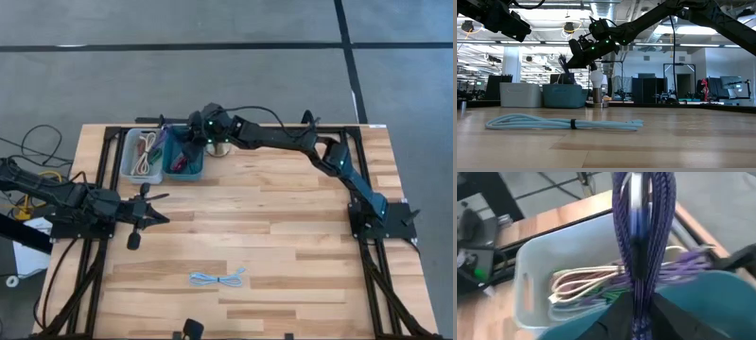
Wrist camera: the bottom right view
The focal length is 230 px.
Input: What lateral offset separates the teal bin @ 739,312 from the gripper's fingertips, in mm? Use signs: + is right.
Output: +98
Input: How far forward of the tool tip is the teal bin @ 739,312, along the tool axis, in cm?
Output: 8.3
